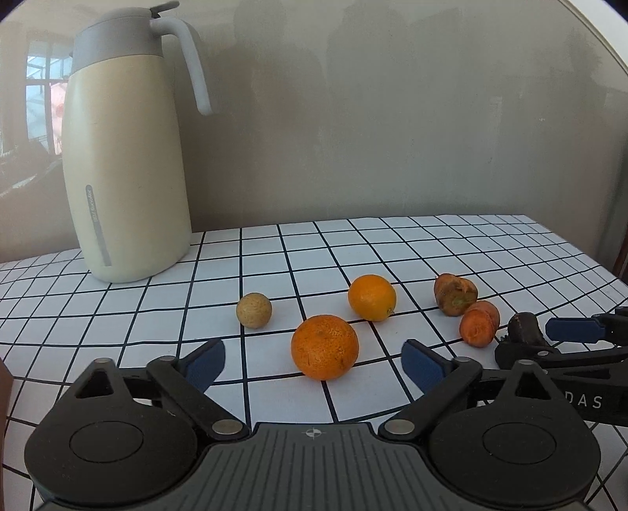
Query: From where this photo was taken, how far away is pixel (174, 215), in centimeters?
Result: It's about 26.4 cm away.
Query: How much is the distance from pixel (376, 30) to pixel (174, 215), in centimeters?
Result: approx 34.3 cm
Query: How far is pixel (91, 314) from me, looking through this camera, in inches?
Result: Roughly 8.1 in from the viewpoint.
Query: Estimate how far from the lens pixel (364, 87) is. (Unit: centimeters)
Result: 32.6 cm.
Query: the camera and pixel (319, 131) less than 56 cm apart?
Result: yes
